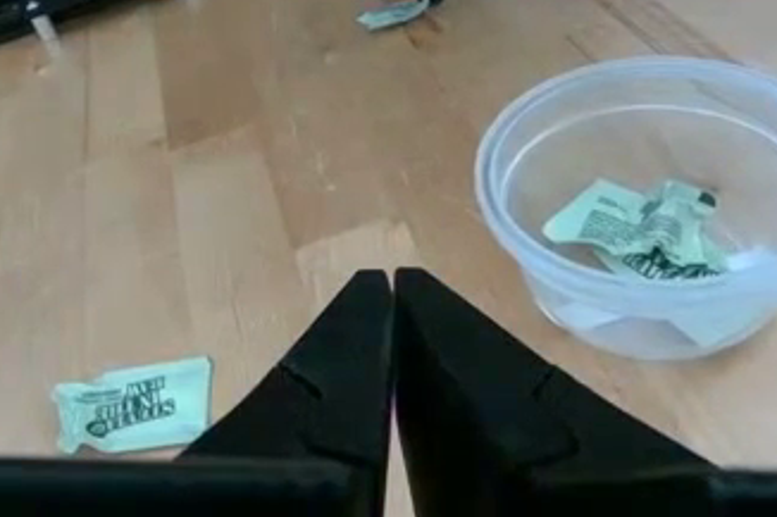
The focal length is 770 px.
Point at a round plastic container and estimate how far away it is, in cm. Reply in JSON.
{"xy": [647, 120], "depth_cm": 28.0}
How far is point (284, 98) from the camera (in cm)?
40.8
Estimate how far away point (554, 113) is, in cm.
27.3
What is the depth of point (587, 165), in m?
0.288
